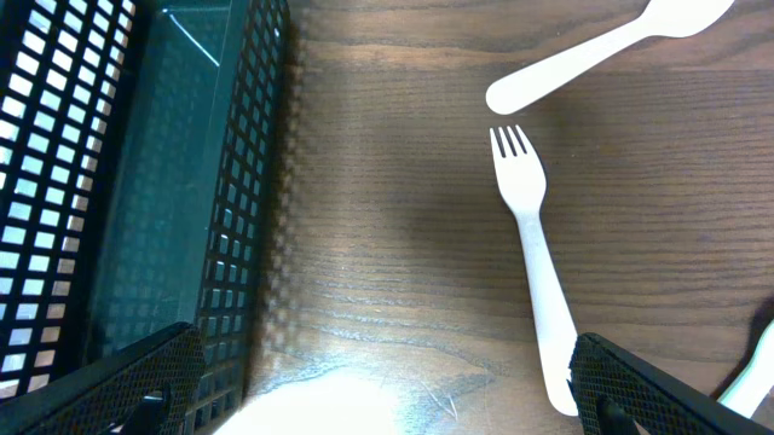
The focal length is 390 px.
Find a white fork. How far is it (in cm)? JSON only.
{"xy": [517, 162], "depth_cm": 22.1}
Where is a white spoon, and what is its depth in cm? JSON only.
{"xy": [675, 18], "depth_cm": 23.4}
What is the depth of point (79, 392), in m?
0.065
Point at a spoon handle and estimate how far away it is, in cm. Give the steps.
Position in the image: (536, 80)
Edge pixels: (488, 105), (645, 26)
Span in the image = sqrt((645 - 488)**2 + (105 - 26)**2) = 176 px
Physical span ~ 10.8 cm
Distance = focal length * physical span / span in the image = 390 * 10.8 / 176 = 23.9 cm
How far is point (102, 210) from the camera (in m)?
0.238
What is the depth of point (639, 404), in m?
0.070
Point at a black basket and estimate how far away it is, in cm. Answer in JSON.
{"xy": [140, 80], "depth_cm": 26.3}
